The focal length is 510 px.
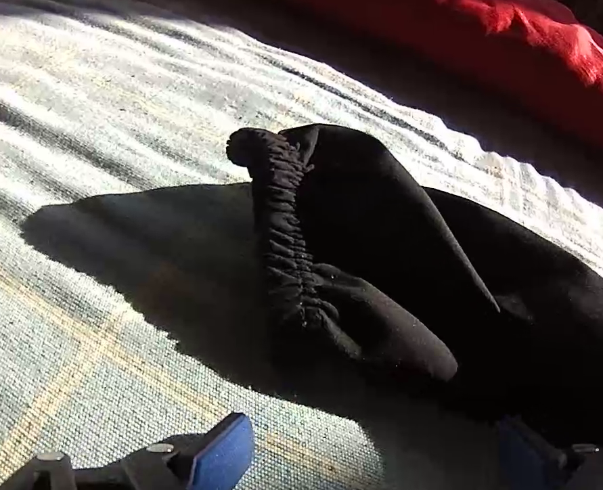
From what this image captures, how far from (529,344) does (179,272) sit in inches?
5.57

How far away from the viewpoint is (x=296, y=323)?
17.6 centimetres

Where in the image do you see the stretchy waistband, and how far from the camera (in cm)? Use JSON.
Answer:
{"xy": [285, 227], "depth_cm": 18.8}

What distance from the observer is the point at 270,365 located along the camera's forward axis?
0.602 feet

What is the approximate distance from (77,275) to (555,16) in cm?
65.1

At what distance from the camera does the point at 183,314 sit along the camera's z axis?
0.618 feet

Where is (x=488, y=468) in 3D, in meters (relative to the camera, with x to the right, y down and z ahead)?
(0.072, 0.087, 0.175)

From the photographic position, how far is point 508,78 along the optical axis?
1.521 ft

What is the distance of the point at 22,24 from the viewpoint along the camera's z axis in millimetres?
323

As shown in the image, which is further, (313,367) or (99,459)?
(313,367)

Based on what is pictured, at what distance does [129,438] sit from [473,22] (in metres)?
0.472

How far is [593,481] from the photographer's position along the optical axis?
7.1 centimetres

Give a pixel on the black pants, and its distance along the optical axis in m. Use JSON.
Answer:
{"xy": [434, 281], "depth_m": 0.190}

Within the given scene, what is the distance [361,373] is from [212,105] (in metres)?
0.200

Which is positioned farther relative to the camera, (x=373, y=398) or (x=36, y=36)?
(x=36, y=36)

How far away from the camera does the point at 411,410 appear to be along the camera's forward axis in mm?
186

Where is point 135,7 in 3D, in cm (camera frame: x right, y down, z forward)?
(-15.1, -21.0, 39.4)

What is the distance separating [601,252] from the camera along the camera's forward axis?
347 millimetres

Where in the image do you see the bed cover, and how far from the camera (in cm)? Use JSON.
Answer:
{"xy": [8, 132], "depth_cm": 23.2}

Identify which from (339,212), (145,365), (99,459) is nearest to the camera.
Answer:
(99,459)
